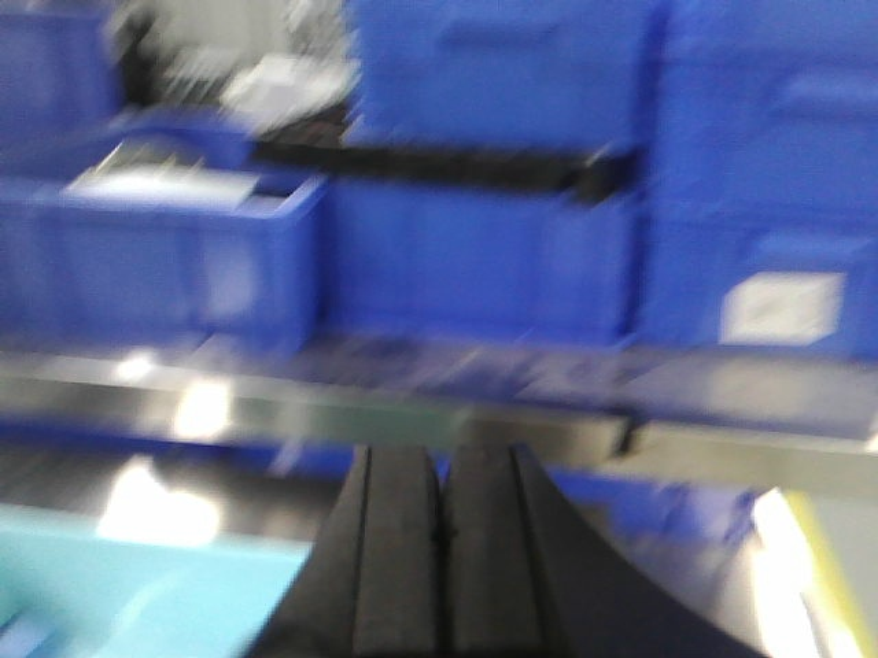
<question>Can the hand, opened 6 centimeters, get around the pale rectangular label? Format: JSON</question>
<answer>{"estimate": false}</answer>
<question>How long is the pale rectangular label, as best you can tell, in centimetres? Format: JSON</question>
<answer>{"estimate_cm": 11.3}</answer>
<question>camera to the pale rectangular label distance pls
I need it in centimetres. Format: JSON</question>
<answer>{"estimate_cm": 70.4}</answer>
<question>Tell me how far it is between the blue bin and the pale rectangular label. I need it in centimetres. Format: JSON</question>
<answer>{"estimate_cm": 15.2}</answer>
